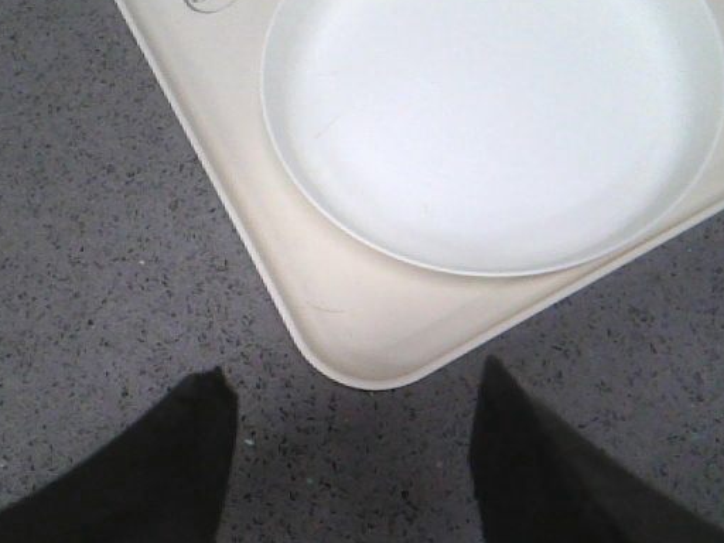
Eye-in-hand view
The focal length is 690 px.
The spot at pixel (211, 228) has a depth from the camera of 28.7 centimeters.
The spot at pixel (283, 392) has a depth from the camera of 26.1 centimeters.
The spot at pixel (533, 386) has a depth from the camera of 25.7 centimeters.
The spot at pixel (137, 488) has a depth from the camera of 8.0 centimeters.
The spot at pixel (23, 115) has a depth from the camera of 31.3 centimeters.
The spot at pixel (714, 426) has a depth from the camera of 24.6 centimeters.
The range from the camera to the spot at pixel (644, 540) is 7.2 centimeters.
Between the spot at pixel (211, 228) and the spot at pixel (644, 540), the distance is 23.8 centimeters.
